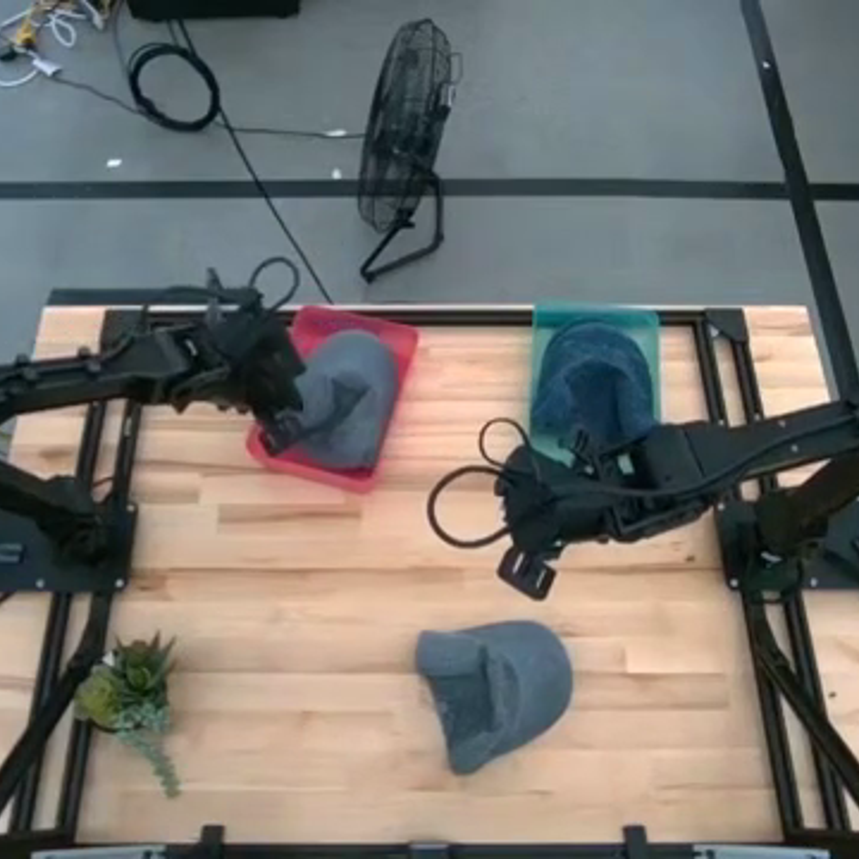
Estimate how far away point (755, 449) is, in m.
0.617
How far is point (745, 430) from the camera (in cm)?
62.4
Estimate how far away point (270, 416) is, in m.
0.966
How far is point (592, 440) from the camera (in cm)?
78.4
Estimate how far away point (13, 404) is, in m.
0.697
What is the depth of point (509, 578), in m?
0.728
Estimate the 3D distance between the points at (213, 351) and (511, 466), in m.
0.358
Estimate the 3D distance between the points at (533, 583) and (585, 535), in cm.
11.6
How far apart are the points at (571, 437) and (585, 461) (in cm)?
2.9
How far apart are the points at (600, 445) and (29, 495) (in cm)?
61.7
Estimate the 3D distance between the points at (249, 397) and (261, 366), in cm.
4.1
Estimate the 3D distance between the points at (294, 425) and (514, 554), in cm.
35.1
